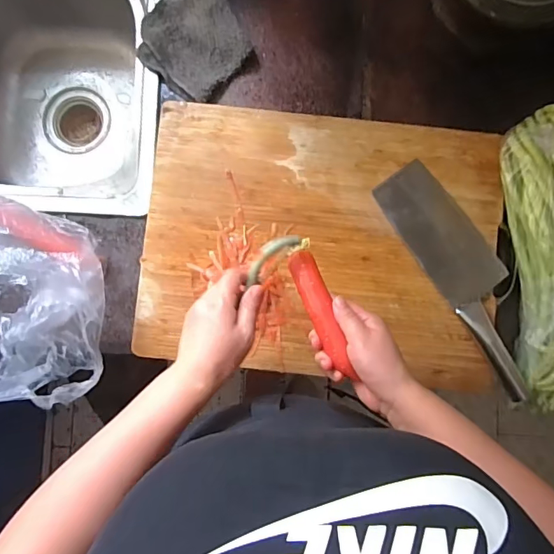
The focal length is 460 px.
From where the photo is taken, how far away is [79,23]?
805mm

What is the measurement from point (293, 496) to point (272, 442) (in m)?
0.04

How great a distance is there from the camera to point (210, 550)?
216 millimetres

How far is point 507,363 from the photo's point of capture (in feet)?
1.82

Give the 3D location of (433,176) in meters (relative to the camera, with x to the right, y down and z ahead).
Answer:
(0.197, -0.125, 0.596)

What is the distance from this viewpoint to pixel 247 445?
0.873 feet

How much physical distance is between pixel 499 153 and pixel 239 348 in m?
0.42

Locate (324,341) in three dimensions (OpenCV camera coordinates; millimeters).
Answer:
(46, 64, 448)

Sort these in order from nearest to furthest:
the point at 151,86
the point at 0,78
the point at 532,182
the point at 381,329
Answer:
the point at 381,329, the point at 532,182, the point at 151,86, the point at 0,78

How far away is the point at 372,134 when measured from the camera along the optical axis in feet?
1.97

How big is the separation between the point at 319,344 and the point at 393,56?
42.2 centimetres

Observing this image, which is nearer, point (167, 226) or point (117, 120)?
point (167, 226)

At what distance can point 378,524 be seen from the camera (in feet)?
0.74

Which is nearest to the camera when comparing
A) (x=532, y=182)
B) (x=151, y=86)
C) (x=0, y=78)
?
(x=532, y=182)

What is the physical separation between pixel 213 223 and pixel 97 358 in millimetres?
215

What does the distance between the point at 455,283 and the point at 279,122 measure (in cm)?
30.1

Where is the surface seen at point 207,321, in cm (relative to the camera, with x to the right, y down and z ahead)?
(-6.6, 4.3, 42.8)

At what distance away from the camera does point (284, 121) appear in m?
0.60

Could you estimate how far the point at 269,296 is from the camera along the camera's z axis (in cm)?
57.3

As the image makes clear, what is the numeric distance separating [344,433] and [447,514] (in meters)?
0.07

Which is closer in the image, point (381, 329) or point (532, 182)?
point (381, 329)

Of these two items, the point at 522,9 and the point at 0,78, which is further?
the point at 0,78

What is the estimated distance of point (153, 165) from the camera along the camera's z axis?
0.61 meters
